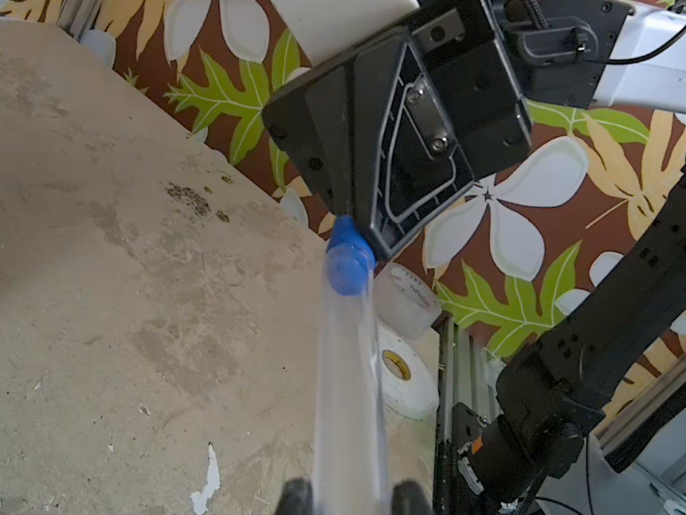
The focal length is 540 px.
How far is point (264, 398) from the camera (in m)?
0.462
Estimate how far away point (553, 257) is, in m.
0.783
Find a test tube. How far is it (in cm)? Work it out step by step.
Pixel: (350, 493)
Endpoints: (313, 458), (385, 454)
Size in the image = √((385 − 313)² + (458 − 454)²) = 72 px
True size ≈ 1.3 cm
Depth = focal length × true size / size in the image = 540 × 1.3 / 72 = 9.8 cm
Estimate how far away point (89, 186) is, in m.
0.534
